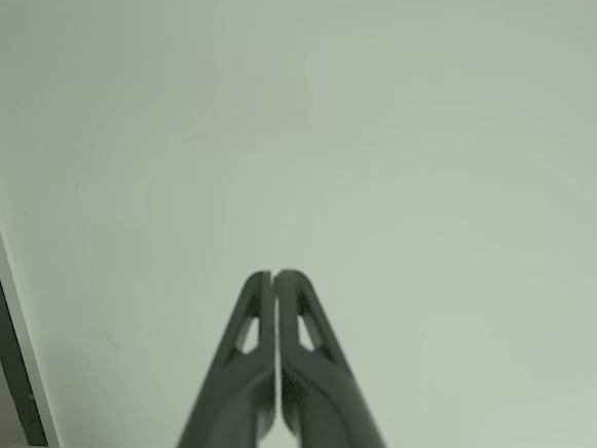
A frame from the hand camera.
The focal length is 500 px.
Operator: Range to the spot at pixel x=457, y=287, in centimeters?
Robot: About 81.9 cm from the camera.
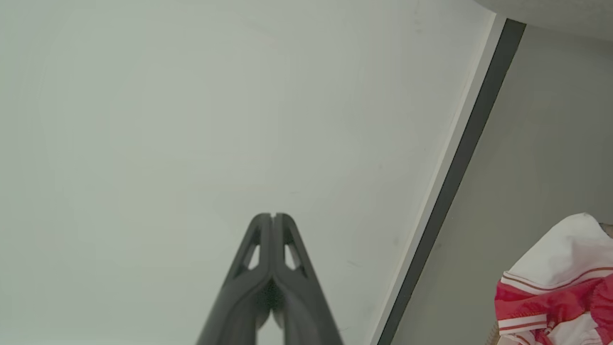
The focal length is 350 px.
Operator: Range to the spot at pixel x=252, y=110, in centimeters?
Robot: About 67.5 cm from the camera.
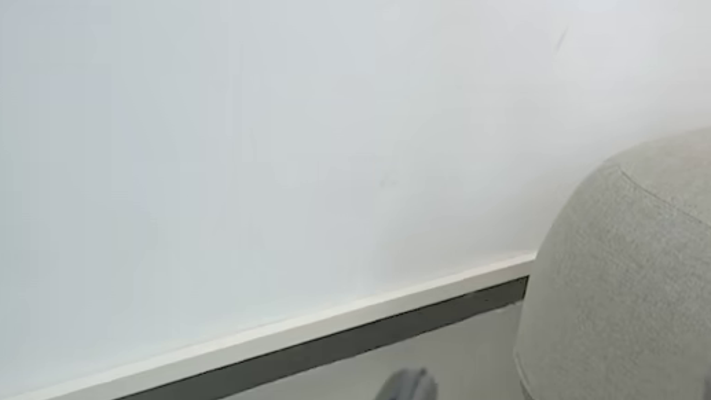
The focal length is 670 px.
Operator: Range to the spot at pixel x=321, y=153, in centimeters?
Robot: About 67.2 cm from the camera.
